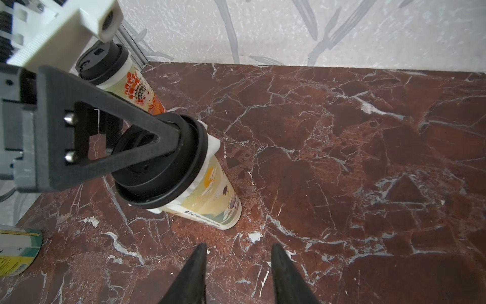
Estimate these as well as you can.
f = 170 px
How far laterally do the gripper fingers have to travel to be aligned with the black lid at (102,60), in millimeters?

left by 215

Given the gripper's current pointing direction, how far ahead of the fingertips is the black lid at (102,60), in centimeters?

23.6

